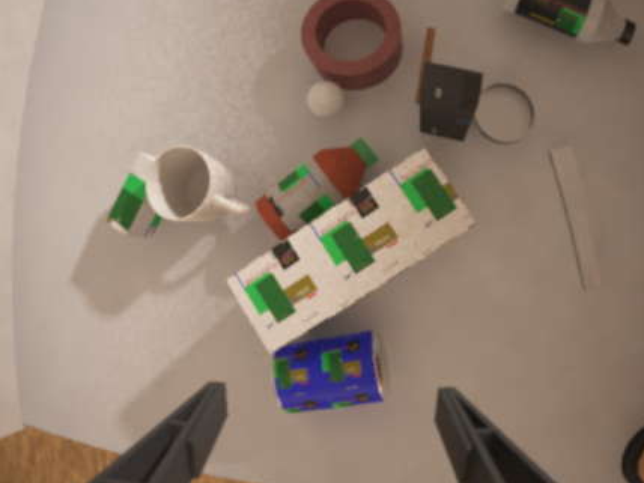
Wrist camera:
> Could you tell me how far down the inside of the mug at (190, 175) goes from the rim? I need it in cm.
8.1 cm.
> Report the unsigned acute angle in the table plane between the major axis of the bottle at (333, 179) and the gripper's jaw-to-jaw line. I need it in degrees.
38 degrees.
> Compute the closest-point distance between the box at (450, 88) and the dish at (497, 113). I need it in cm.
0.6 cm.
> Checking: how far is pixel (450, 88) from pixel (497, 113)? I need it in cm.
14.5 cm.
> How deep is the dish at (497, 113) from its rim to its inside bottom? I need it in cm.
1.1 cm.
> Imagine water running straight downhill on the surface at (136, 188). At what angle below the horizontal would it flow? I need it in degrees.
0 degrees.
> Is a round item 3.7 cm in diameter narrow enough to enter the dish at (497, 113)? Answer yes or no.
Yes.
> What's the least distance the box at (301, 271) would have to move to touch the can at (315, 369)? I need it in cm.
0.7 cm.
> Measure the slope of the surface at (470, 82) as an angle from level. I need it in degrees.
0 degrees.
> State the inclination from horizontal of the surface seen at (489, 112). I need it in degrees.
0 degrees.
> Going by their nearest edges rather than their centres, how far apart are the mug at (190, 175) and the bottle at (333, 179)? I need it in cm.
0.9 cm.
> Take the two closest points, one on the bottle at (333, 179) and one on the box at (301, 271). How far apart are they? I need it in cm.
0.9 cm.
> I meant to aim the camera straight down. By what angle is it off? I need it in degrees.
12 degrees.
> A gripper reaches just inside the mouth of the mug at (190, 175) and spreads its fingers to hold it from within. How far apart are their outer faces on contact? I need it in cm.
7.4 cm.
